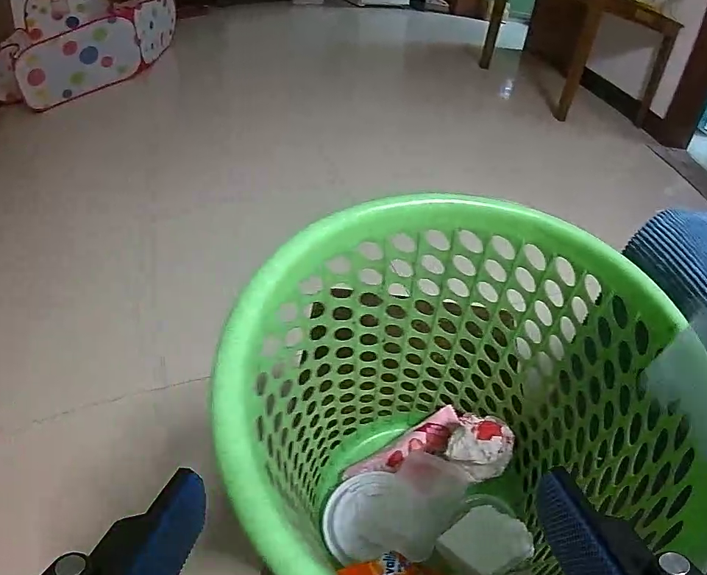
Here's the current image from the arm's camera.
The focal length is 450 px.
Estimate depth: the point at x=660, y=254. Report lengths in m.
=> Close to 0.25 m.
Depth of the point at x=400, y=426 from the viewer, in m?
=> About 0.43 m.
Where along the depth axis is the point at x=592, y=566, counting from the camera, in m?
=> About 0.07 m.
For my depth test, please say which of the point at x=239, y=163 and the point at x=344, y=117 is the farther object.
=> The point at x=344, y=117 lies farther out.
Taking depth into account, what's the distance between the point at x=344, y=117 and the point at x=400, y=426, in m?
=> It's about 1.66 m.
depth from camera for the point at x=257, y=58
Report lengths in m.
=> Around 2.38 m.
